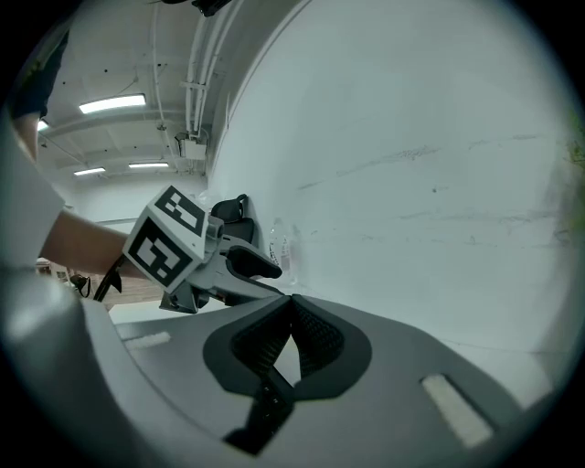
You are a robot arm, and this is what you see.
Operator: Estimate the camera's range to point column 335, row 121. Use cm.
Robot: Close to 27.0 centimetres.
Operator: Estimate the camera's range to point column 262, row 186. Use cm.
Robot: Close to 61.0 centimetres.
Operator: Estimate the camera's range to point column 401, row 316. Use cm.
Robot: Close to 19.4 centimetres.
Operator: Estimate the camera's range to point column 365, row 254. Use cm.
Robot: Close to 25.7 centimetres.
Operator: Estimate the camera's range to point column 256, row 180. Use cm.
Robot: Close to 66.7 centimetres.
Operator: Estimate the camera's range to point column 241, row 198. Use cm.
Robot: Close to 74.8 centimetres.
